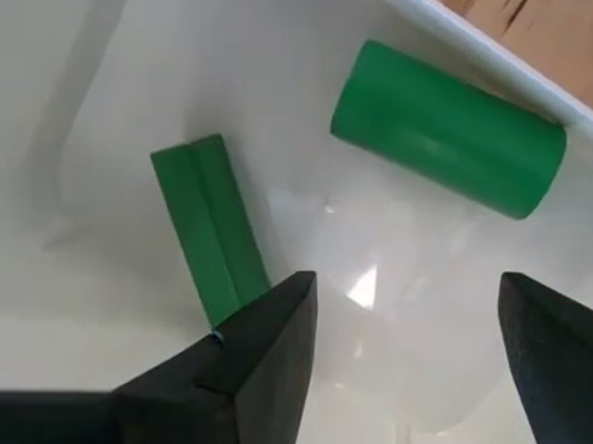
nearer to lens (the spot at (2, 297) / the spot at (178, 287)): The spot at (2, 297)
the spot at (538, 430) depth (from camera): 84 millimeters
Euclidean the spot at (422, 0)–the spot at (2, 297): 144 millimeters
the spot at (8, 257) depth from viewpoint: 172 millimeters
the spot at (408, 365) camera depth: 184 millimeters
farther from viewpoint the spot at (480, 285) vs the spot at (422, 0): The spot at (480, 285)
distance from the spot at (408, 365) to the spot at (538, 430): 101 millimeters
